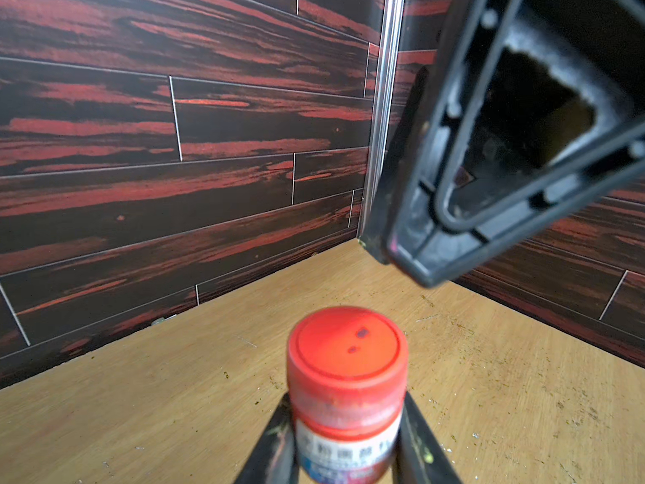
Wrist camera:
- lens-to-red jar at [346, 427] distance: 6.5 centimetres
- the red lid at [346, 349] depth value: 7.0 centimetres
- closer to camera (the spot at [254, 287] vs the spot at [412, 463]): the spot at [412, 463]
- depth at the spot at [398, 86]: 70.0 centimetres
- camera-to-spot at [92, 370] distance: 42.6 centimetres
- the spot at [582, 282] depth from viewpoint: 52.3 centimetres
